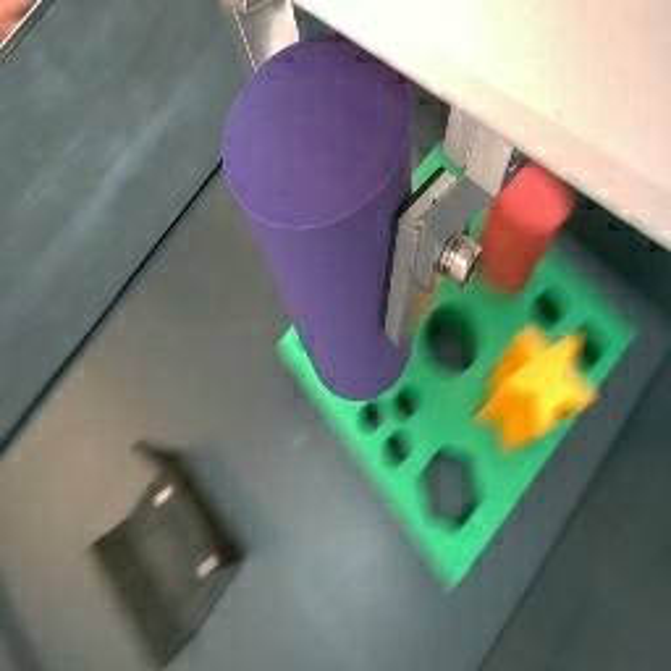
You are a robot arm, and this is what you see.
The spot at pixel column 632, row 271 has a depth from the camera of 39 cm.
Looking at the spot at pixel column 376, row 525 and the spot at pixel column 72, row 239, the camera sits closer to the spot at pixel column 376, row 525.
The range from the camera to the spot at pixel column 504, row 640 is 36 cm.
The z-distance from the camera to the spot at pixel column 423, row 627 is 38 cm.
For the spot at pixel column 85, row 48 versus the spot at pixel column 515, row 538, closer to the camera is the spot at pixel column 515, row 538.
